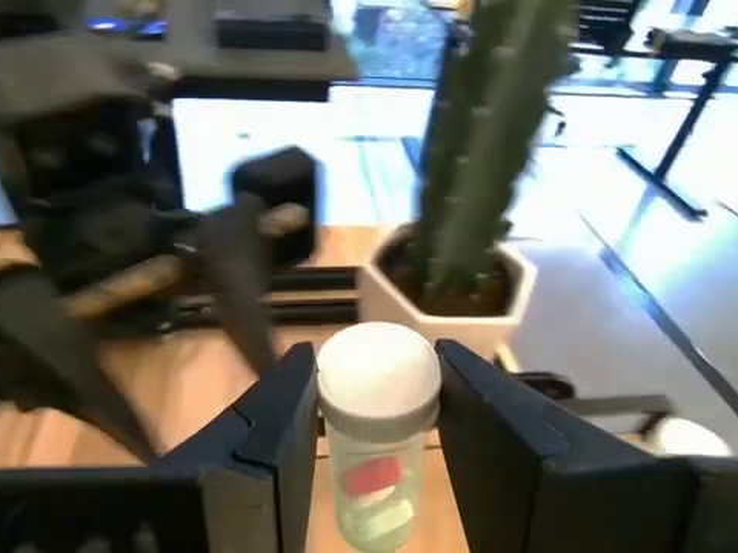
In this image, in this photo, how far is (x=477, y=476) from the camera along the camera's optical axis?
8.0 centimetres

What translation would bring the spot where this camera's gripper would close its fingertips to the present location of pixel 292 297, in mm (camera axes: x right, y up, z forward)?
(-87, -4, 434)

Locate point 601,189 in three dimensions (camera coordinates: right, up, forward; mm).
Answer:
(1227, 461, 2727)

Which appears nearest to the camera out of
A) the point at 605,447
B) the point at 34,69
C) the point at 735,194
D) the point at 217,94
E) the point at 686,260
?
the point at 605,447

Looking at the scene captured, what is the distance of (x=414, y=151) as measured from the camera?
279.8cm

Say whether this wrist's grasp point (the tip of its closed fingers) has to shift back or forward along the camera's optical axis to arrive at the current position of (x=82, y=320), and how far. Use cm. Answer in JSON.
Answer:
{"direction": "forward", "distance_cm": 5.4}

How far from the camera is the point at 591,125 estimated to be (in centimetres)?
324.2

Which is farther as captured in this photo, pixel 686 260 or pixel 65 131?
pixel 686 260

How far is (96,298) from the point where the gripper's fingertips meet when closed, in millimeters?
118

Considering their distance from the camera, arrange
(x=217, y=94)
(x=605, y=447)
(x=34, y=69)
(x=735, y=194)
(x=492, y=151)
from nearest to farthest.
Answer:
1. (x=605, y=447)
2. (x=34, y=69)
3. (x=492, y=151)
4. (x=217, y=94)
5. (x=735, y=194)

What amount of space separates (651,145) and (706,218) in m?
0.72

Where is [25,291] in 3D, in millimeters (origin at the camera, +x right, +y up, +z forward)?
(-112, -5, 153)

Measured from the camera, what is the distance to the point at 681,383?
172.5cm

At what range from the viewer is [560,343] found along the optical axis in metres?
1.80

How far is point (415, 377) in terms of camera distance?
0.319 feet

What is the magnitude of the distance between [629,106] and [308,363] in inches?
160.62

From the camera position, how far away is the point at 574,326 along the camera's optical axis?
187.8cm

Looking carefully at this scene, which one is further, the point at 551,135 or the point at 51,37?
the point at 551,135

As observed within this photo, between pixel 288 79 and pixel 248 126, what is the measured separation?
2.14 m

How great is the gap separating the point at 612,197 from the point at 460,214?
266.2cm

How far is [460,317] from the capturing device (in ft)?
1.29

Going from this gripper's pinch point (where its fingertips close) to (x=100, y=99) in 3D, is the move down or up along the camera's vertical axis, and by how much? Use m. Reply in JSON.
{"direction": "up", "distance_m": 0.084}

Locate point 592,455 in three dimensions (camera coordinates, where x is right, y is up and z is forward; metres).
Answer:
(0.027, -0.022, 0.062)

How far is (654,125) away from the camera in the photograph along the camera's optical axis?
335.8 centimetres

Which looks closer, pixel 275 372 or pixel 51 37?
pixel 275 372

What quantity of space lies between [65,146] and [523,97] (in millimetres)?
223

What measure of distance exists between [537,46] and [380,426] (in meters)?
0.23
